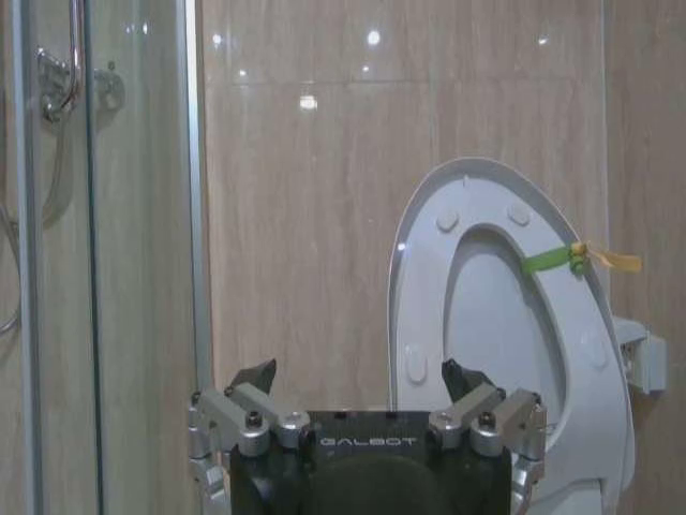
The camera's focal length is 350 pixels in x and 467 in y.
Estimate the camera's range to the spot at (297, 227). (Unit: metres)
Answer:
That's 0.915 m.
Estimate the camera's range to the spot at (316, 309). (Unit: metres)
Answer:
That's 0.911 m.
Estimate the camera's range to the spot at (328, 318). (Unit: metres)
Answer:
That's 0.911 m.
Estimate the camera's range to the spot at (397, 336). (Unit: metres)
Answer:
That's 0.573 m.
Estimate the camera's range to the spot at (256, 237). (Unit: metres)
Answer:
That's 0.919 m.
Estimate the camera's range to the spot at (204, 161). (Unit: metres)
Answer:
That's 0.902 m.
